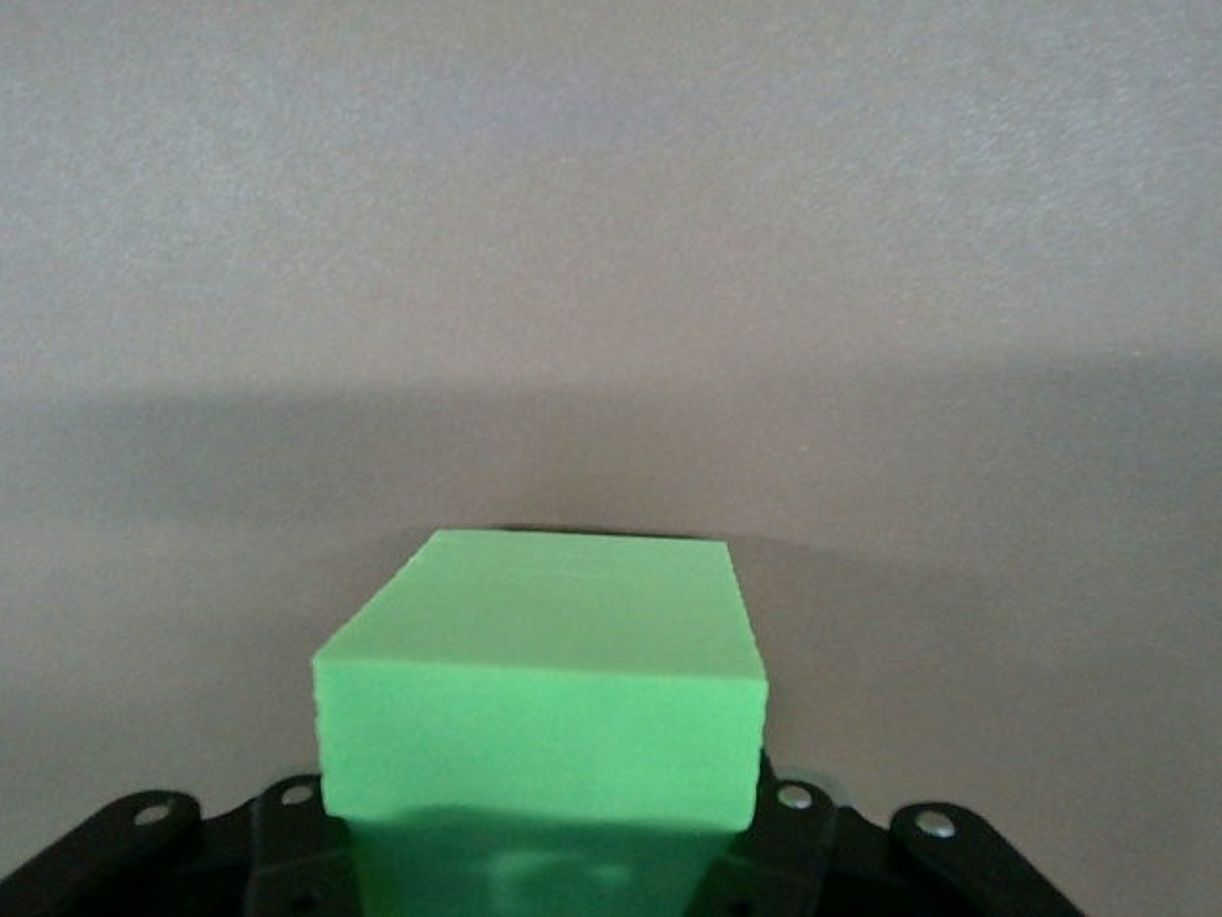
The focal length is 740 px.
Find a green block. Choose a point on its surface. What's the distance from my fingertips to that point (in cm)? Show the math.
Where the fingertips would meet: at (570, 746), depth ≈ 16.4 cm
Green block: at (558, 679), depth ≈ 9.7 cm
Forward = object depth - fingertip depth = 9.7 - 16.4 = -6.7 cm
Right of the fingertips ≈ 0.3 cm
Down from the fingertips ≈ -3.4 cm
Distance = sqrt(forward^2 + right^2 + down^2) = sqrt((-6.7)^2 + 0.3^2 + (-3.4)^2) = 7.5 cm
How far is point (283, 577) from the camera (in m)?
0.172
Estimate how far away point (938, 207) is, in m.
0.140
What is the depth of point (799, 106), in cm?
13.7
